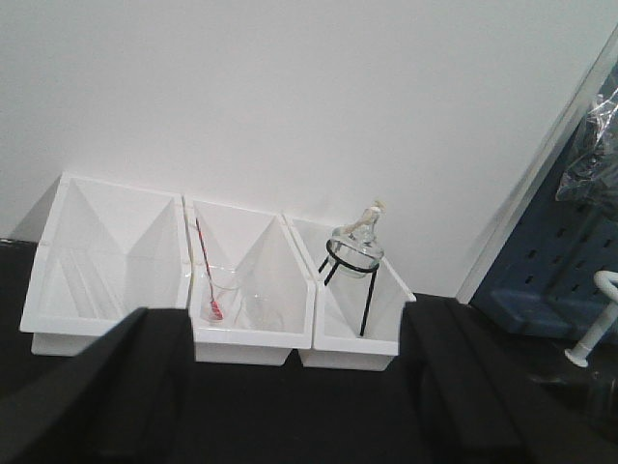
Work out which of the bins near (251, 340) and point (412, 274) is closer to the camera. bins near (251, 340)
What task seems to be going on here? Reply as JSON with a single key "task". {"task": "sorting or picking items from bins"}
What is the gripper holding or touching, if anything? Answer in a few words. Nothing, it looks empty
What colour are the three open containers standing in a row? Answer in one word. White
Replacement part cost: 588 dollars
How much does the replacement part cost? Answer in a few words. 588 dollars
